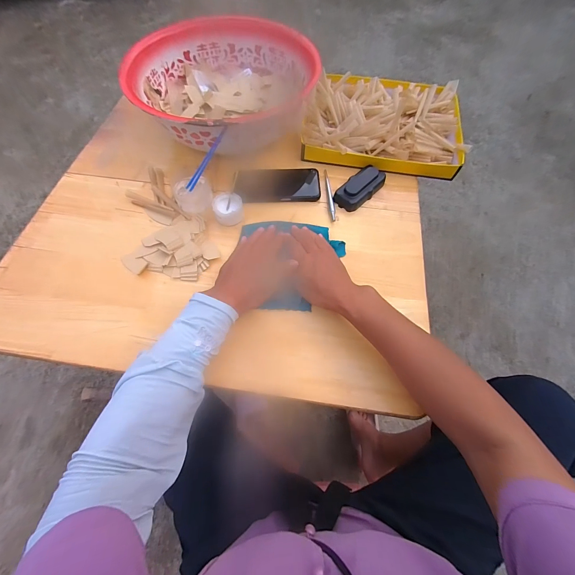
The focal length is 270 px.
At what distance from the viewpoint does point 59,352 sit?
1.231 feet

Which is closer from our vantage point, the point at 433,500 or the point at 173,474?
the point at 173,474

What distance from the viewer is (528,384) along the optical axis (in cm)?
44.0

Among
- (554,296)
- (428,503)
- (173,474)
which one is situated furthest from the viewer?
(554,296)

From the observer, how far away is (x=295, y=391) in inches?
14.18

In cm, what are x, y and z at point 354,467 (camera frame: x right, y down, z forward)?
(19.6, 52.2, 78.2)

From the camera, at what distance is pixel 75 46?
5.342 ft

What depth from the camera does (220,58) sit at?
60.8cm

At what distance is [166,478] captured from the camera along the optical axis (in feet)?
0.920

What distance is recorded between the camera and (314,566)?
0.228m

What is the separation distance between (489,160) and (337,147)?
1187mm

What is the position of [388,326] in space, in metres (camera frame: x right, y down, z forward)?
(0.129, 0.049, 0.343)

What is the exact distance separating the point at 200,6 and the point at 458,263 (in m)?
2.556

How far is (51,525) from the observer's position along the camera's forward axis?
0.198 metres

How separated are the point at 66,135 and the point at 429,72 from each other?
2.008 meters

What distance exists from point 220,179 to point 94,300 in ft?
0.985

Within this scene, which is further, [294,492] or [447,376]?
[294,492]

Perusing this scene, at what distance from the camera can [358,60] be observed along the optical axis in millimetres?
1613

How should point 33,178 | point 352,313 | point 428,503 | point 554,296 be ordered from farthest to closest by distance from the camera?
point 33,178
point 554,296
point 428,503
point 352,313

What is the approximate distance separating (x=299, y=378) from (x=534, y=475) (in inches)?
9.46

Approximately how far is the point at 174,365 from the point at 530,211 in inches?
58.68

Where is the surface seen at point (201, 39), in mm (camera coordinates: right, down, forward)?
(-183, -529, 575)

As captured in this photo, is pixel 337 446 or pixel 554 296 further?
pixel 554 296
